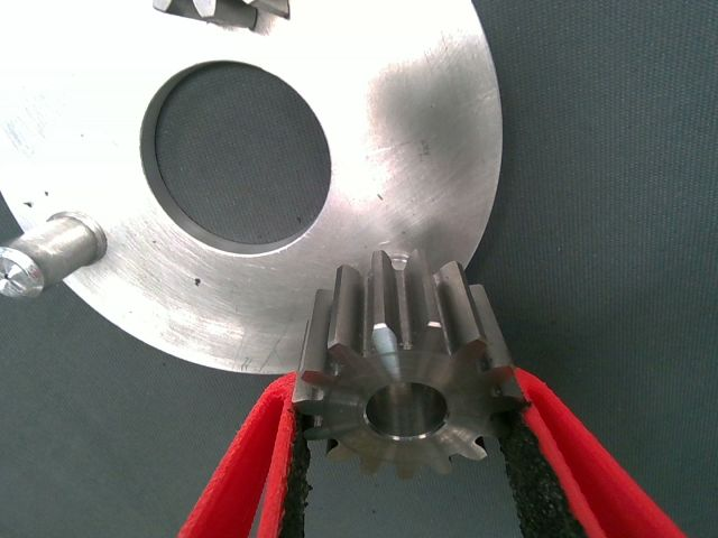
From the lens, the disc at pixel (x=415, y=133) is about 0.105 m away.
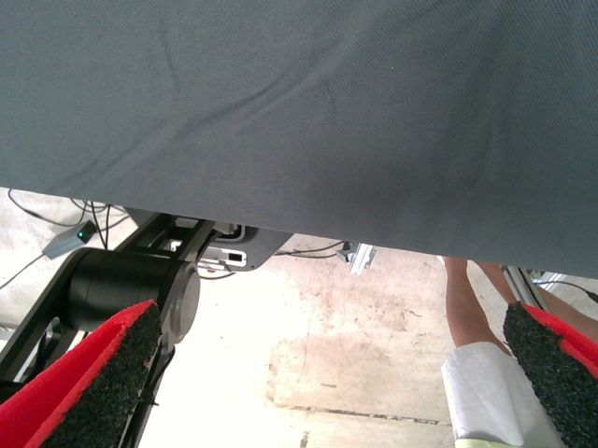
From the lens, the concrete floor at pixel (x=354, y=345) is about 1.704 m away.
